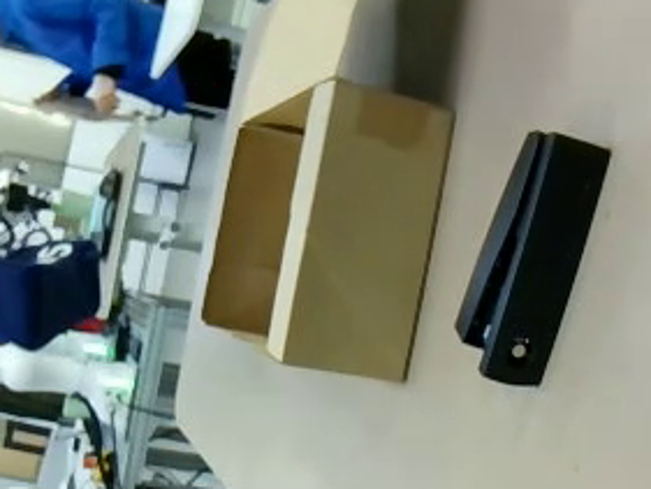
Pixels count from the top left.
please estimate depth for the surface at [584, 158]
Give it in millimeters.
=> 387
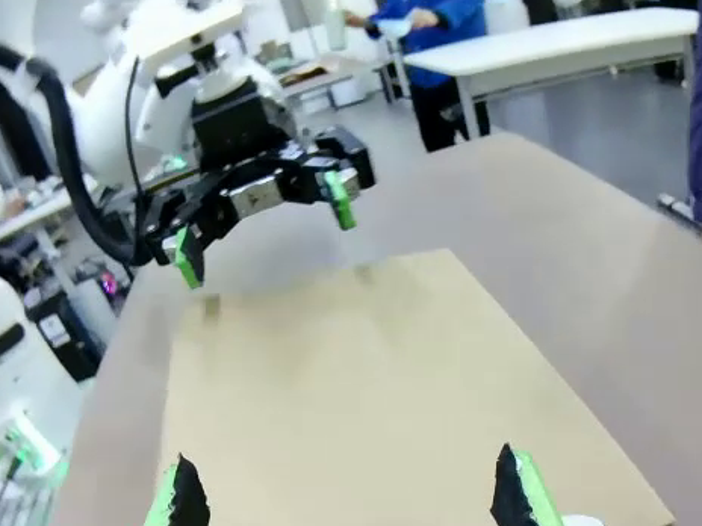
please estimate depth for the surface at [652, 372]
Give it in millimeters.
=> 320
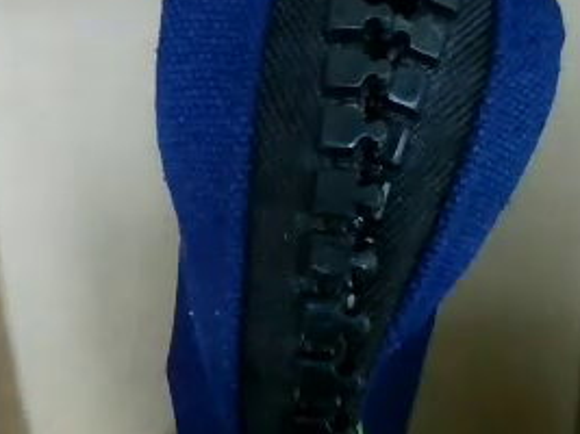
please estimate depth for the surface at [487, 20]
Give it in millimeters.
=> 107
